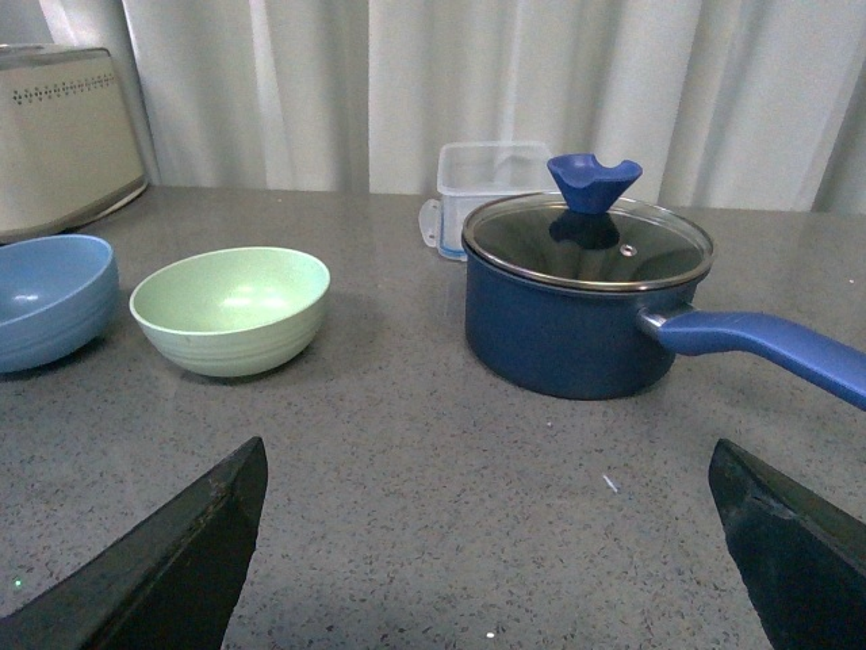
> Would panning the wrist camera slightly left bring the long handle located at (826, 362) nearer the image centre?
no
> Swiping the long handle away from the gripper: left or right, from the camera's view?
right
